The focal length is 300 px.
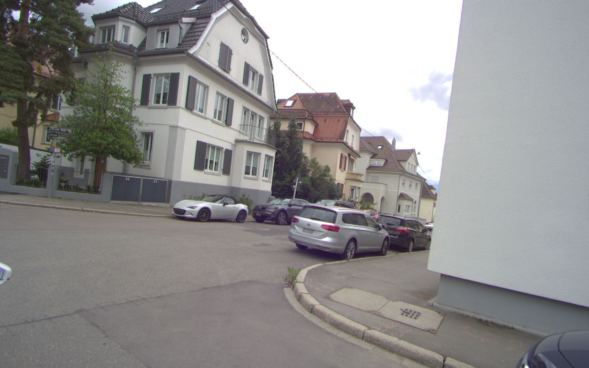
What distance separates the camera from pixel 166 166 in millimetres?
16986

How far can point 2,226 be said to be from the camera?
686 centimetres

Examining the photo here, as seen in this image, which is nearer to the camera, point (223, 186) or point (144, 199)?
point (144, 199)

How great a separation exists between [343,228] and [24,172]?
18.1 m

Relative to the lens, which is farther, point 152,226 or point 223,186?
point 223,186

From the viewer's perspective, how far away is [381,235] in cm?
1040

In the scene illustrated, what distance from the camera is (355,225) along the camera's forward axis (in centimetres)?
882

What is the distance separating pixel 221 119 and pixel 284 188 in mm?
10109

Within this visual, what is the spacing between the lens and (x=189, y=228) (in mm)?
10356

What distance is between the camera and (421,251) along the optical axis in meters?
13.2

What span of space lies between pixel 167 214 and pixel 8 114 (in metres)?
29.5

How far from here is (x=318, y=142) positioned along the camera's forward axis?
34018mm

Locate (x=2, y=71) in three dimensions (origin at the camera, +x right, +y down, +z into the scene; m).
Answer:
(-12.47, -4.94, 12.87)

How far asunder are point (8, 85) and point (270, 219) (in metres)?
12.8

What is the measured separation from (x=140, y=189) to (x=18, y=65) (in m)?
7.11

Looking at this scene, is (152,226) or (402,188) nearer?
(152,226)

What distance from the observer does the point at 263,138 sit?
2543cm

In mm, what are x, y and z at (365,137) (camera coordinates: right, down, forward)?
(14259, -10708, 61668)

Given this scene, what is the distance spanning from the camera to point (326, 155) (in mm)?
34237

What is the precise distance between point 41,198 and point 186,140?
718 centimetres

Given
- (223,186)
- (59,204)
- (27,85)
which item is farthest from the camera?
(223,186)

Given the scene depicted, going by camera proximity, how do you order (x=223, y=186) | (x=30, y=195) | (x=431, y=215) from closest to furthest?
(x=30, y=195)
(x=223, y=186)
(x=431, y=215)

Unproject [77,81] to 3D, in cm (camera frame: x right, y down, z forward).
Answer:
(-993, -488, 1378)
